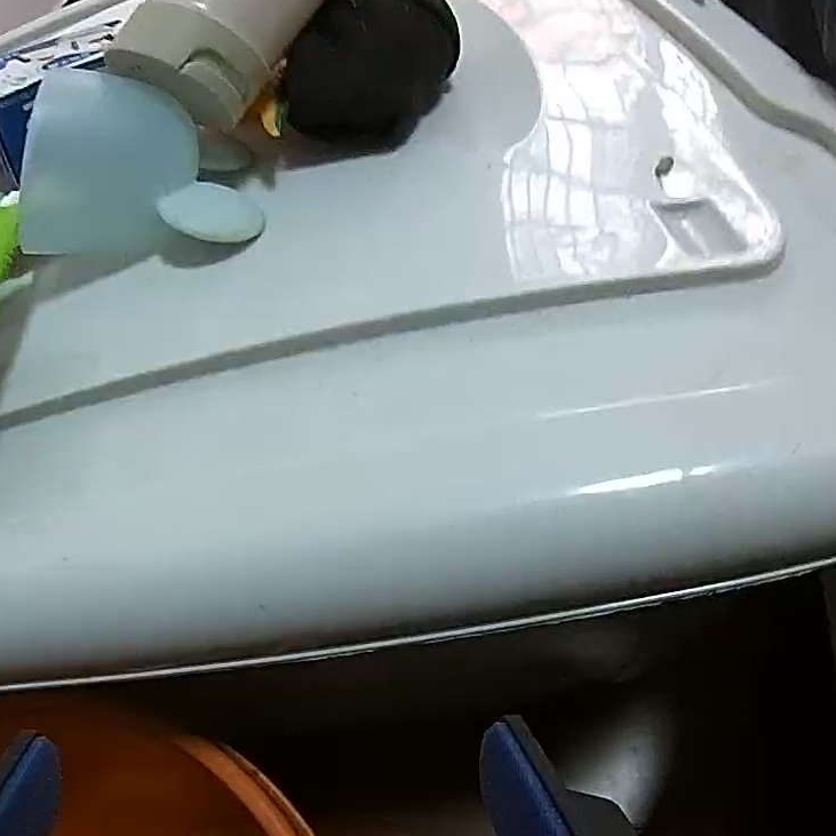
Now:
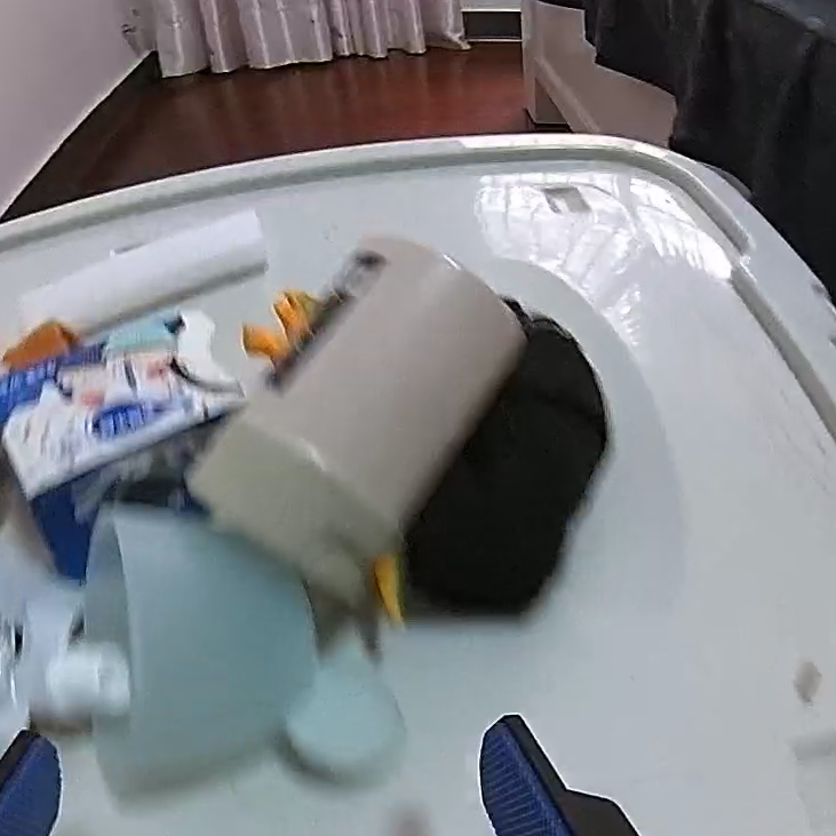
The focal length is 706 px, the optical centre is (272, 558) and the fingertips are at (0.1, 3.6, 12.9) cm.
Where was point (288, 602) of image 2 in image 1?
[174, 123]
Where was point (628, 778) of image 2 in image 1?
[491, 224]
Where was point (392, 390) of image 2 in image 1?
out of view
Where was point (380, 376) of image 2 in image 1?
out of view
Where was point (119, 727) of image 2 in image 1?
[45, 220]
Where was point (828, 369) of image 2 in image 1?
[691, 16]
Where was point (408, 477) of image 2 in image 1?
[262, 18]
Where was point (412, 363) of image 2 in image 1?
out of view
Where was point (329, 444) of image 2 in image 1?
out of view
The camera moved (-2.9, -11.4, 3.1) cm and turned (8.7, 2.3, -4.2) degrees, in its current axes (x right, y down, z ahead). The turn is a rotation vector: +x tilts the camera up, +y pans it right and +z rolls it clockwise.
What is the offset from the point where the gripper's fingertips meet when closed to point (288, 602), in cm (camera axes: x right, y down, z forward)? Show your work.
Match in image 1: (174, 123)
Lens distortion: too large to triangulate
Depth: about 15.8 cm
Right of the camera = (x - centre x) * depth / focal length = (288 - 272) * 15.8 / 706 = 0.4 cm
Down from the camera = (y - centre y) * depth / focal length = (602 - 558) * 15.8 / 706 = 1.0 cm
From the fingertips = (right, down, depth) - fingertips = (0.4, 1.0, 15.8) - (0.1, 3.6, 12.9) = (0.3, -2.6, 2.9) cm
Between the fingers? no
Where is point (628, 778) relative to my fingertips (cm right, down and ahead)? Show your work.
Match in image 1: (491, 224)
Lens distortion: too large to triangulate
Depth: about 15.1 cm
Right of the camera: about 8.7 cm
Down from the camera: about 5.4 cm
From the fingertips = (right, down, depth) - fingertips = (8.7, 5.4, 15.1) - (0.1, 3.6, 12.9) = (8.6, 1.8, 2.2) cm
Between the fingers? no
